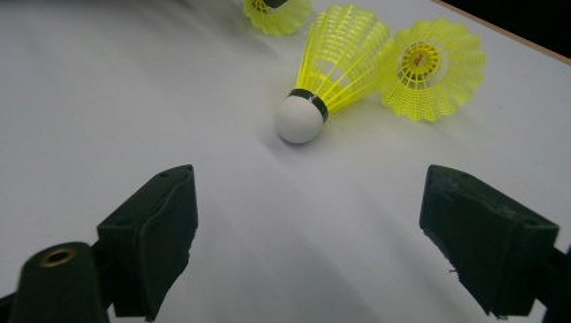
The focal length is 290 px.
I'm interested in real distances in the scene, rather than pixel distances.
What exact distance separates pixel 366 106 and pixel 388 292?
0.129 m

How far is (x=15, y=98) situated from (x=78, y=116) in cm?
3.8

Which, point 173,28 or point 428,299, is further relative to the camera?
point 173,28

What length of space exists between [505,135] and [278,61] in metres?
0.177

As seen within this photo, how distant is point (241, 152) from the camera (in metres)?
0.161

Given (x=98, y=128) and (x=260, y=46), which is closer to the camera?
(x=98, y=128)

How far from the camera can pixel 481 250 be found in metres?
0.073

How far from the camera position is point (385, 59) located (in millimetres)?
173

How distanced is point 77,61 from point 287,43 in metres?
0.157

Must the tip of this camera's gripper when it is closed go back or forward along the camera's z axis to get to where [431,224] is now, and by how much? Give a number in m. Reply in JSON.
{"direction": "back", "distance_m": 0.020}

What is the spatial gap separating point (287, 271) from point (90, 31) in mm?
231

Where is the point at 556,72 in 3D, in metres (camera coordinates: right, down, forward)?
(0.279, -0.093, 0.297)

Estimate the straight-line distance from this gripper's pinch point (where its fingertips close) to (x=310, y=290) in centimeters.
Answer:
4.3

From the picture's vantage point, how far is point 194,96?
18.7cm

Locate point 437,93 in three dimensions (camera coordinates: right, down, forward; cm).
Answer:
(11.1, -5.0, 21.2)

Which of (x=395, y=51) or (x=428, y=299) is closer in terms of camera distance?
(x=428, y=299)

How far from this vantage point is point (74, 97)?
6.70 inches

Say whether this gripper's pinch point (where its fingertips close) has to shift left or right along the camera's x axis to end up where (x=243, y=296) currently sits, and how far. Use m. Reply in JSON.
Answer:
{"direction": "left", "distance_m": 0.025}

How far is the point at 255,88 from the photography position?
0.665 feet

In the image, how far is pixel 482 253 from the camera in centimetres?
7.3

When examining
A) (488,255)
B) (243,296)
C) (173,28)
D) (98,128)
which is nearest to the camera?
(488,255)

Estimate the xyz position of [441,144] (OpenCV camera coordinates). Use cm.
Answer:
(10.3, -1.2, 19.2)

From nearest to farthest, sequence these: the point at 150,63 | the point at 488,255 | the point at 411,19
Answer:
1. the point at 488,255
2. the point at 150,63
3. the point at 411,19

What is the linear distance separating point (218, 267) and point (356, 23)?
14.7cm

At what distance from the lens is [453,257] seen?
8.4 centimetres

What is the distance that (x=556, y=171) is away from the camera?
0.191m

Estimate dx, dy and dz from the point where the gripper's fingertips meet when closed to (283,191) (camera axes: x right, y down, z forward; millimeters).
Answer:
(-9, 6, 35)
